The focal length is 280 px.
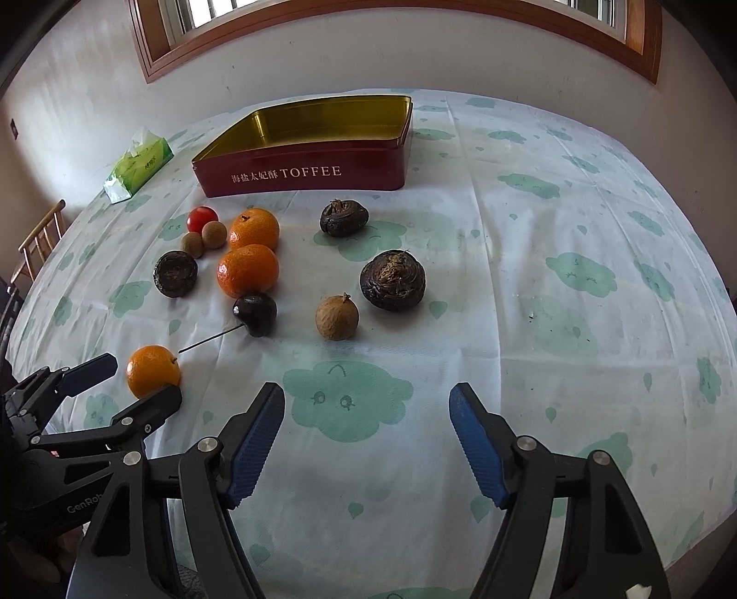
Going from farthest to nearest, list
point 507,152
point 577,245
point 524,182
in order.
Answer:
point 507,152 → point 524,182 → point 577,245

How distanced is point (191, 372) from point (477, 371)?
17.8 cm

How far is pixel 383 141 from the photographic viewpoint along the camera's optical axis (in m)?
0.203

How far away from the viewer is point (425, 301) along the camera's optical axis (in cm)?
17.5

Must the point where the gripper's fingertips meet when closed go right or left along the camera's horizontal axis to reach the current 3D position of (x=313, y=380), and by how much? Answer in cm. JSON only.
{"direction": "left", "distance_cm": 3.1}

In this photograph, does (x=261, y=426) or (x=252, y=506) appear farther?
(x=252, y=506)

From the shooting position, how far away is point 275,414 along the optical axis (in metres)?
0.106

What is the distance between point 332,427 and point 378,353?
0.048 meters

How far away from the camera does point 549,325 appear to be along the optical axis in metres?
0.157

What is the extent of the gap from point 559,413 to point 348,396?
0.122 metres

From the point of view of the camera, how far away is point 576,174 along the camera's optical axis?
26.2 centimetres

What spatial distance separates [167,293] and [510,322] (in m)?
0.249

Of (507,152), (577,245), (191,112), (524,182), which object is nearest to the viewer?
(577,245)

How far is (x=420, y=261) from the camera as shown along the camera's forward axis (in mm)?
194

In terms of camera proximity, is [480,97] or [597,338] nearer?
[597,338]

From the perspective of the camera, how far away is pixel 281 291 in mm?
189

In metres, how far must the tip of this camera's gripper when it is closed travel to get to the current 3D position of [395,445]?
0.032

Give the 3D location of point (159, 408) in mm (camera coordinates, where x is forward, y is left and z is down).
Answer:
(122, 118, 54)

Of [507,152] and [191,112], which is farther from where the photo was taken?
[191,112]

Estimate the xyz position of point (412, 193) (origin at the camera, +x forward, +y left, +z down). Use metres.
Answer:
(0.238, -0.041, -0.107)

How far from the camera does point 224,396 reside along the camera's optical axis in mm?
150

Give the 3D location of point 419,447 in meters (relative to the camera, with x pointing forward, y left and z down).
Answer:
(0.129, -0.026, 0.067)

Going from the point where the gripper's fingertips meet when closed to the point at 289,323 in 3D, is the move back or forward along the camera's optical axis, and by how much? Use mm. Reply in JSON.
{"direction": "forward", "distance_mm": 46}

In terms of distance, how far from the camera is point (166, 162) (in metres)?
0.397

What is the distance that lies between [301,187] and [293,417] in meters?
0.211

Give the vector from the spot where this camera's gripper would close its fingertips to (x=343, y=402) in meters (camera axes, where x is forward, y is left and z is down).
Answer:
(0.016, 0.014, 0.011)

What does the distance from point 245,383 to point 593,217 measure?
34.6 centimetres
